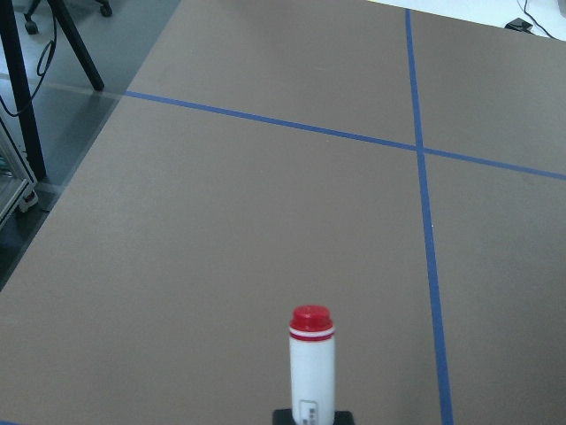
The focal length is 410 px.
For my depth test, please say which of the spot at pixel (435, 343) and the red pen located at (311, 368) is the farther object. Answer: The spot at pixel (435, 343).
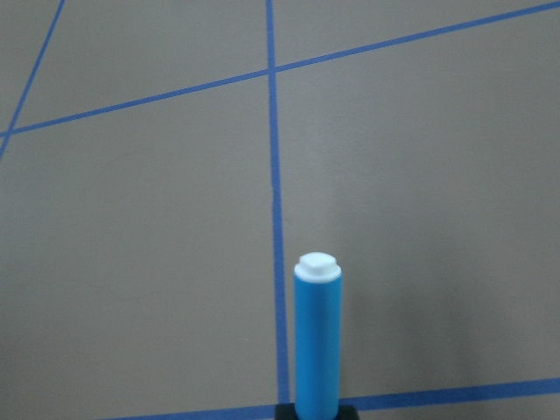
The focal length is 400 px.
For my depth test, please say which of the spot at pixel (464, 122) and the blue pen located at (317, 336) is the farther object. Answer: The spot at pixel (464, 122).
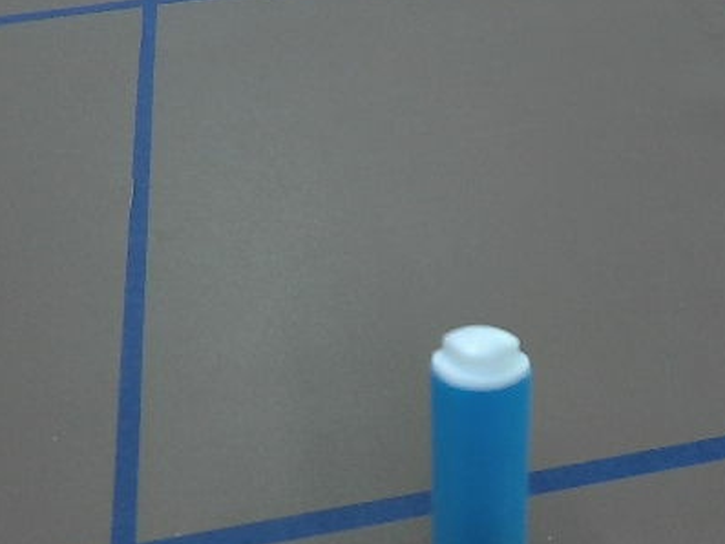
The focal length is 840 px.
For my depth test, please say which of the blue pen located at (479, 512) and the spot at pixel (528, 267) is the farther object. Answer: The spot at pixel (528, 267).
